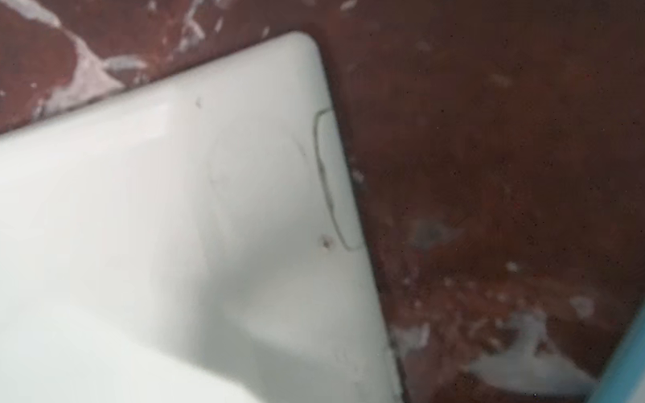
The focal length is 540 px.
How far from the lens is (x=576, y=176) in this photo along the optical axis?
0.083m

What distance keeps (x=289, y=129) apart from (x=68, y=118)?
4.8 centimetres

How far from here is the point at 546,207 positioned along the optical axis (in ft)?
0.282

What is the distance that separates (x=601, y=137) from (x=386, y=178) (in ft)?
0.102

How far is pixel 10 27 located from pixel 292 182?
67 mm

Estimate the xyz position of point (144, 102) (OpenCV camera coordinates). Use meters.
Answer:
(-0.034, -0.018, 0.099)

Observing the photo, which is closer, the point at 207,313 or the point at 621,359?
the point at 621,359

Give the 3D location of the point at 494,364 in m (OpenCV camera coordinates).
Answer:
(0.027, 0.024, 0.096)

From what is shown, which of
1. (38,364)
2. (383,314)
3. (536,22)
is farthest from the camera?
(38,364)

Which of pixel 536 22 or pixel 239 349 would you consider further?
pixel 239 349

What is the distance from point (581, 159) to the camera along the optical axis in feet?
0.271

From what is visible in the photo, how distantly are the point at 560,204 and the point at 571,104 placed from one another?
0.014 meters

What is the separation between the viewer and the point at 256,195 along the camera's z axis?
9.7cm

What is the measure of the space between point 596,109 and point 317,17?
0.139 ft

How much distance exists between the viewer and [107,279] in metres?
0.113

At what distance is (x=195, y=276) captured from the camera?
0.106 metres

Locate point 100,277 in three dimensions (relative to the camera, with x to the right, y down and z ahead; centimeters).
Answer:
(-4.8, 1.5, 11.3)

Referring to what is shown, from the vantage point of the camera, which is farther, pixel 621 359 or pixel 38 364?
pixel 38 364

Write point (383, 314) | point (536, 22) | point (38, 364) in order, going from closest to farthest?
point (536, 22) < point (383, 314) < point (38, 364)

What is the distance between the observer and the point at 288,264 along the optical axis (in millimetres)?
100

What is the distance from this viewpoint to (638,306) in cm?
8.7

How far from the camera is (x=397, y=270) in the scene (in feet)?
0.315

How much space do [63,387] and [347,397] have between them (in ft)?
0.226
